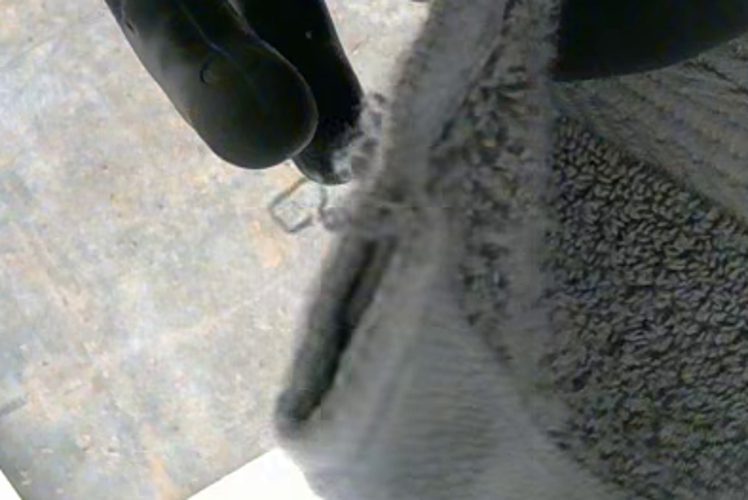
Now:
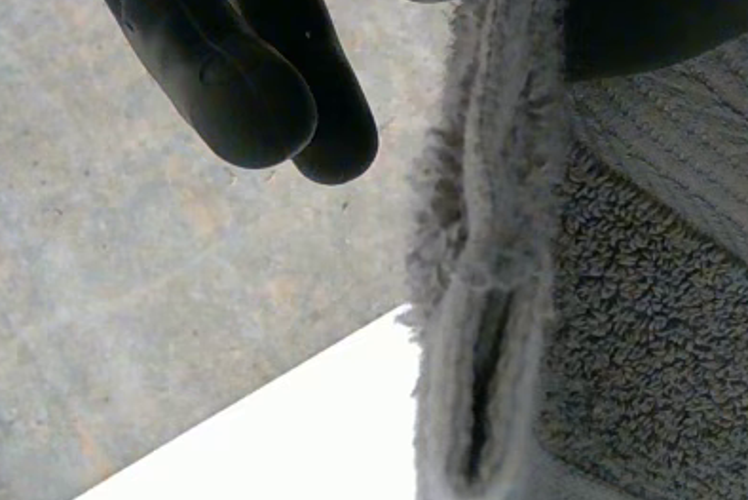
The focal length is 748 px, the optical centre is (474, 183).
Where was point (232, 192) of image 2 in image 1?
[300, 226]
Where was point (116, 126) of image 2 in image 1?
[189, 160]
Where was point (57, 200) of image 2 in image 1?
[132, 232]
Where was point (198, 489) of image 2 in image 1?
out of view
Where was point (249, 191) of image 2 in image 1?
[316, 224]
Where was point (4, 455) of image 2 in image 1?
[77, 481]
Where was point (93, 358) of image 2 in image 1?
[163, 387]
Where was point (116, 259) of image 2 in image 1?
[187, 290]
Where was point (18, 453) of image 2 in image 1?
[90, 479]
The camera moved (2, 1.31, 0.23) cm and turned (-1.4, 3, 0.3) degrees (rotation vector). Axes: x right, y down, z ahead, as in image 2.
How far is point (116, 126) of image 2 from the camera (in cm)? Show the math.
In image 1: (189, 160)
Lens distortion: small
Corrected for the turn = (189, 160) rotated by (1.4, -3, -0.3) degrees = (143, 143)
Disparity in x = 143 - 116 = 27 px
Pixels from centre = 143 - 474 = -331 px
Depth = (focal length * move right - pixels from centre * move ahead) / disparity = (748 * 2 - (-331) * 0.23) / 27 = (1496 - (-76.13)) / 27 = 1572.13 / 27 = 58.2 cm
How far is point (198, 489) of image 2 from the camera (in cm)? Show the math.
In image 1: out of view, so can't triangulate
Estimated depth ~ 50.7 cm
